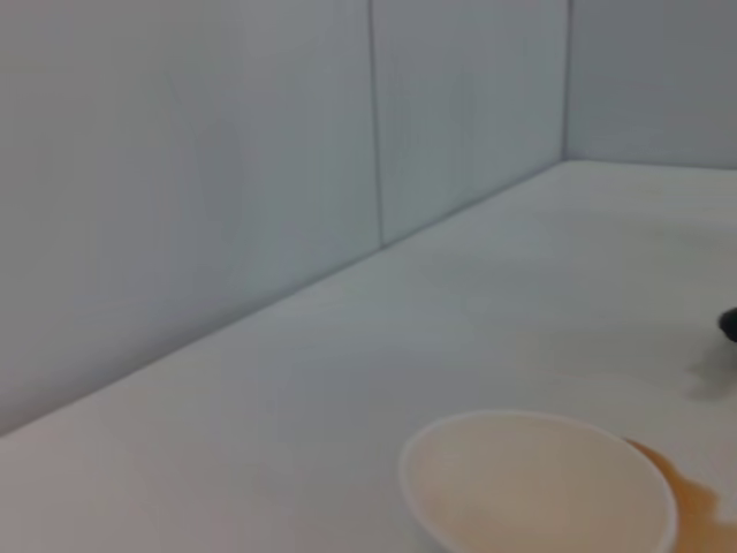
The direct distance between the stains at (x=689, y=500) and the spot at (x=691, y=509) works out to 6mm.
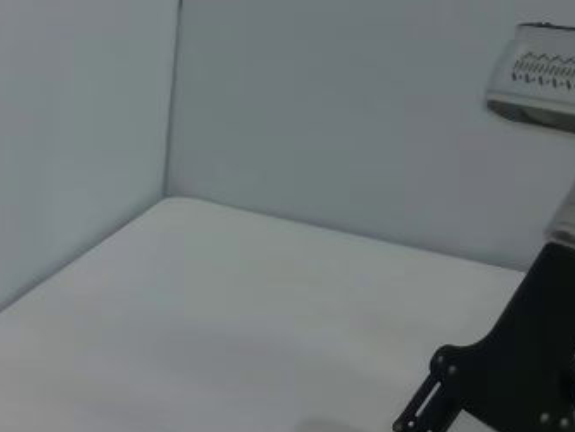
The direct distance between the table at (x=117, y=407) and the spot at (x=431, y=88) works out to 434mm.
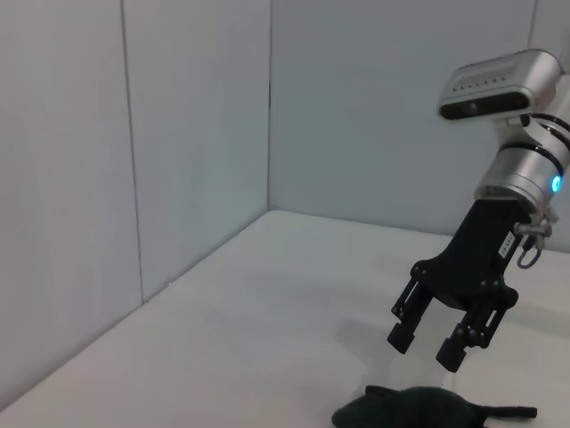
The direct distance between the rag at (x=410, y=411) and the spot at (x=130, y=179) works out to 385mm.
